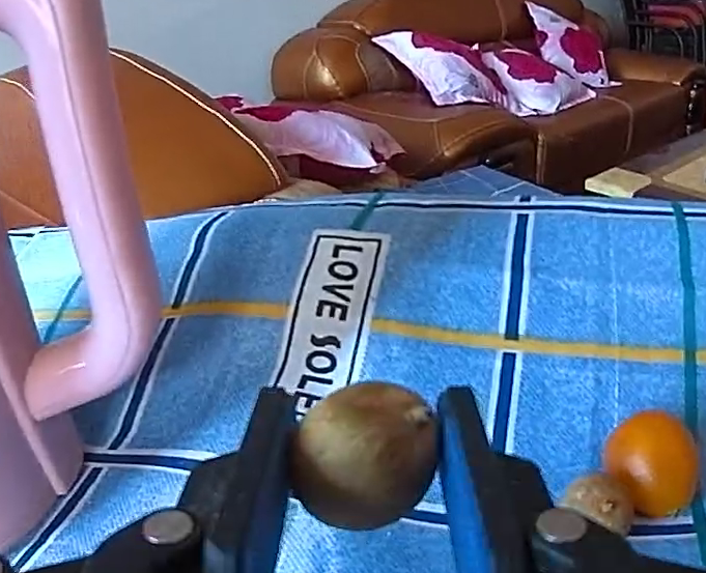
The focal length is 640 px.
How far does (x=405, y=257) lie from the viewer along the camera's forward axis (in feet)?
0.947

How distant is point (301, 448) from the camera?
0.107m

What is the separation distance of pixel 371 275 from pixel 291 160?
1063 mm

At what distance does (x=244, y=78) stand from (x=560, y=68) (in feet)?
4.573

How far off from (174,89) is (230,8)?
4.534ft

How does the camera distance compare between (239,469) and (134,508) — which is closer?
(239,469)

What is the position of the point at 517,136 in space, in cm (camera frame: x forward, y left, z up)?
(195.4, -53.0, 47.9)

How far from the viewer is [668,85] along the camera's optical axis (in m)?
2.755

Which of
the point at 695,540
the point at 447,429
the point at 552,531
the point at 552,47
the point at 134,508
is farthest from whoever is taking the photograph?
the point at 552,47

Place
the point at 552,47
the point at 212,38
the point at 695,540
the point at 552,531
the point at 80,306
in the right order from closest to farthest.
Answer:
1. the point at 552,531
2. the point at 695,540
3. the point at 80,306
4. the point at 212,38
5. the point at 552,47

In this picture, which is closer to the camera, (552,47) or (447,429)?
(447,429)

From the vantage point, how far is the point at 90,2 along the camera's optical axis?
16.0 centimetres

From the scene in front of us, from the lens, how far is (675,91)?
2.698 metres

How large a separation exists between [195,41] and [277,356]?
2.170 meters

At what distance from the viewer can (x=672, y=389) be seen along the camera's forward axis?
0.777 ft

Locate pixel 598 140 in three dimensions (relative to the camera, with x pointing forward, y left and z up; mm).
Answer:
(2244, -935, 548)

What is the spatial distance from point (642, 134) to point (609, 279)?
8.433 feet

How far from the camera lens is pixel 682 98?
9.027ft

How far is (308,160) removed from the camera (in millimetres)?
1314

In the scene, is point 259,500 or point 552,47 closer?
point 259,500

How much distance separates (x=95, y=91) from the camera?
167 millimetres

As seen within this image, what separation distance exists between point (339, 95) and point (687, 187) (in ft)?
4.197

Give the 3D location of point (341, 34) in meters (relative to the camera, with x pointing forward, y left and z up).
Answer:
(2.274, 0.046, 0.951)
